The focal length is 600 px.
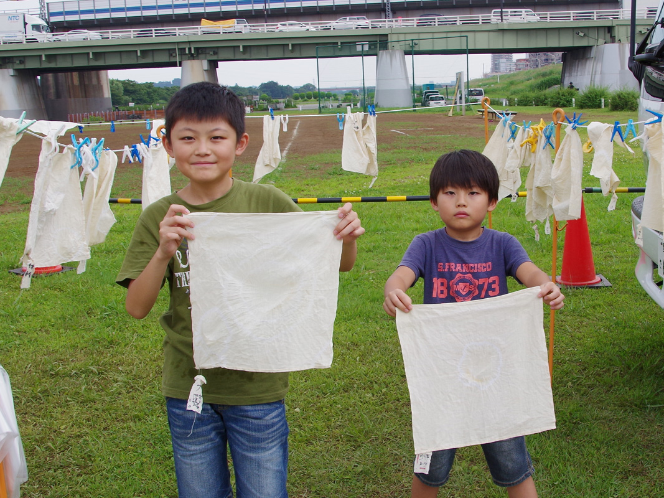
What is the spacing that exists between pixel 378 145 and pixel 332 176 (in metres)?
6.53

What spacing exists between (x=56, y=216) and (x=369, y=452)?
205 cm

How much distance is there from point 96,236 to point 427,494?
8.57 ft

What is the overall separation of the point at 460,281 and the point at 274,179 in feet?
35.7

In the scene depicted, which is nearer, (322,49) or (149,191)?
(149,191)

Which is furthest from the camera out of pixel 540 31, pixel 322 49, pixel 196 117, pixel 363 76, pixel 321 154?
pixel 540 31

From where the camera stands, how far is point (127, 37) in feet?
143

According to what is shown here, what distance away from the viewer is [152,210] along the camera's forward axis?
1.96m

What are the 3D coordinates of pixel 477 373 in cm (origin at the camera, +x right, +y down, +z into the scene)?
(49, 42, 205)

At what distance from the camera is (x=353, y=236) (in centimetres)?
193

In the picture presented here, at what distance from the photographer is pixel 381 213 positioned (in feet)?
27.1

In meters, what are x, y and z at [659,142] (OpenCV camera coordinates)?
(1.28, -0.41, 2.38)

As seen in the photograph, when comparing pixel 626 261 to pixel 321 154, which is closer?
pixel 626 261

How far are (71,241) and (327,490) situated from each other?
1.85 m

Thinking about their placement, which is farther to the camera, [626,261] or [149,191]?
[626,261]

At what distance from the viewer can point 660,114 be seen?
94.1 inches

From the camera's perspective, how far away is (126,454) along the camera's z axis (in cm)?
315

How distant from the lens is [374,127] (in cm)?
657

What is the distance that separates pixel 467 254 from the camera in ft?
7.06

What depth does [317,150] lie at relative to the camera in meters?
18.6

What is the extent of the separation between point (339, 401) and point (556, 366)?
1441 mm

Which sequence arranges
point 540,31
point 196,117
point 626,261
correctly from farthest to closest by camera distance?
point 540,31 → point 626,261 → point 196,117

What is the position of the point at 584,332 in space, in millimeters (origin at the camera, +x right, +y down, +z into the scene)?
(1831, 607, 4399)
